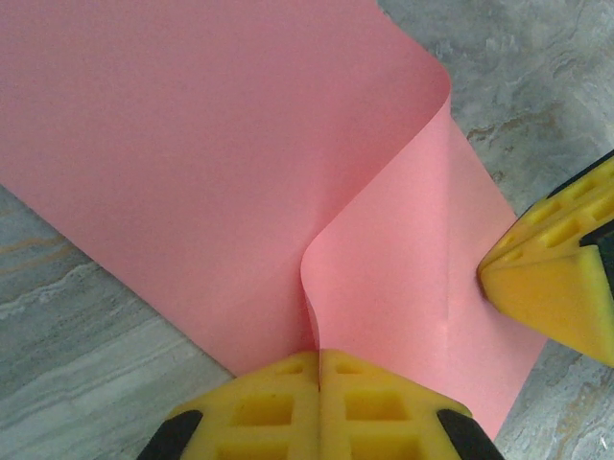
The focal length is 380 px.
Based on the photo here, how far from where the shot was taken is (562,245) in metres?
0.10

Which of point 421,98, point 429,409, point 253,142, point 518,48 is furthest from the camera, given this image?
point 518,48

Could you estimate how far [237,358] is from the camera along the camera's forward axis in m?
0.09

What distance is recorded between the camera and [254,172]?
9.0 cm

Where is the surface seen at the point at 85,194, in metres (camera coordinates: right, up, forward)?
(-0.046, 0.007, 0.075)

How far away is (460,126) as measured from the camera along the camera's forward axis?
0.12 m

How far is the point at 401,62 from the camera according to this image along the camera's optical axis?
11.0cm

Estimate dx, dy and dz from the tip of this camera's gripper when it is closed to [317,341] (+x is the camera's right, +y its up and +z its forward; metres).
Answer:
(0.000, 0.006, 0.004)

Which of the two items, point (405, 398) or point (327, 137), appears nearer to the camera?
point (405, 398)

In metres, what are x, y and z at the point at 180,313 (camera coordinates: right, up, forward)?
(-0.029, -0.019, 0.084)

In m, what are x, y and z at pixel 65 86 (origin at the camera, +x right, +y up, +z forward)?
(-0.049, 0.029, 0.074)

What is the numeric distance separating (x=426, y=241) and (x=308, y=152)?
43 mm

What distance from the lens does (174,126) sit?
0.08m

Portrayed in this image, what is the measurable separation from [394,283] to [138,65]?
8.2cm

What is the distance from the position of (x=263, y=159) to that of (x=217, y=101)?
1.7 centimetres

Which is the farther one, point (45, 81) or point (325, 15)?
point (325, 15)

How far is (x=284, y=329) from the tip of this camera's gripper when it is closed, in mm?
13

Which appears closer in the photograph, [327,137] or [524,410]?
[327,137]

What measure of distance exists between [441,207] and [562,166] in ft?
0.23

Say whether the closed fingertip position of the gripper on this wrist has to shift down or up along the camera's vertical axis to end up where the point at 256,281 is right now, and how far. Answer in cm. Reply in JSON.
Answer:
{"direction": "up", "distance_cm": 2.3}

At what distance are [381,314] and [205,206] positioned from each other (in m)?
0.06

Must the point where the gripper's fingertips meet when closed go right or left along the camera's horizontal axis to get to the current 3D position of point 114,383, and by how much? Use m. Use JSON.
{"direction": "left", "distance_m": 0.043}

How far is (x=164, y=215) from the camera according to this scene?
0.08 metres

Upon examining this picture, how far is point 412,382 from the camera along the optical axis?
7.2 cm

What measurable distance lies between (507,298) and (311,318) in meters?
0.06

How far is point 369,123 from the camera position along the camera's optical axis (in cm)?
10.5

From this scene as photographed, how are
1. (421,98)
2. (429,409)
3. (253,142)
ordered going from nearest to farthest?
1. (429,409)
2. (253,142)
3. (421,98)
